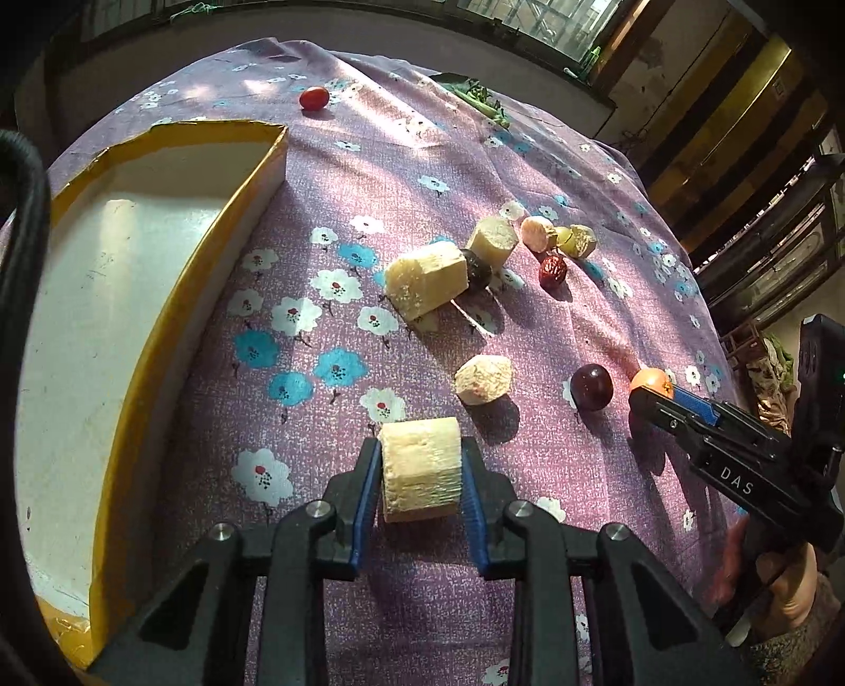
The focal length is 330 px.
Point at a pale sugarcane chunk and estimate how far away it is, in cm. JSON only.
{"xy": [420, 470], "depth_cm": 10.1}
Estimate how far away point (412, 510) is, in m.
0.101
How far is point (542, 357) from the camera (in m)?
0.188
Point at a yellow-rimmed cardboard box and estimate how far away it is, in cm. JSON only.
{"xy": [175, 296], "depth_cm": 8.8}
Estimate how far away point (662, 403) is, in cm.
15.4
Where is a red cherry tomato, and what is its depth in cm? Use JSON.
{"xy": [313, 98], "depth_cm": 23.9}
